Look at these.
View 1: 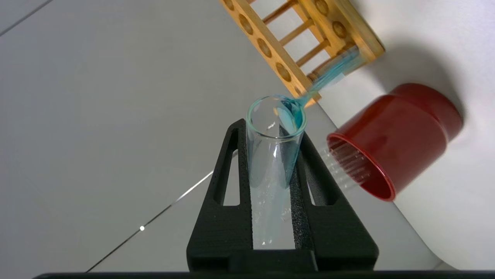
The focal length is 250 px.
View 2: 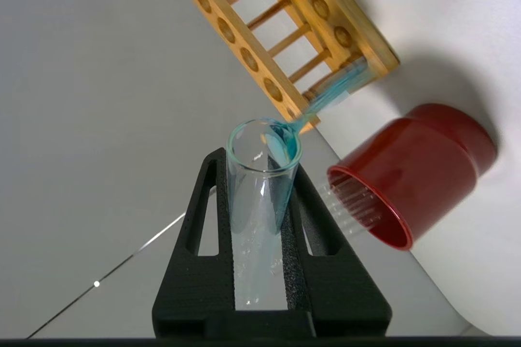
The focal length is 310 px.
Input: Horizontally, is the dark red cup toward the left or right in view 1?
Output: right
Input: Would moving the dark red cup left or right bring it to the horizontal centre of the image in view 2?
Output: left
